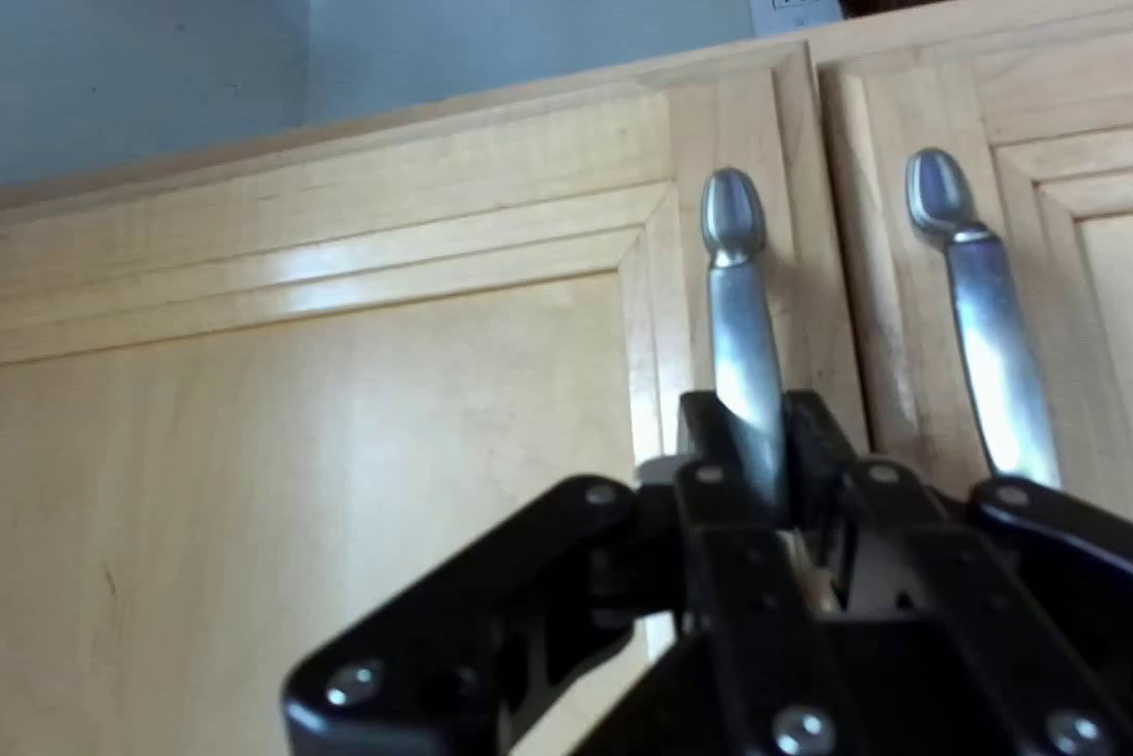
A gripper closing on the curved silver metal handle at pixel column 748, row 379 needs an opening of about 14 mm.
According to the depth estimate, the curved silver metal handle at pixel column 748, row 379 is 162 mm from the camera.
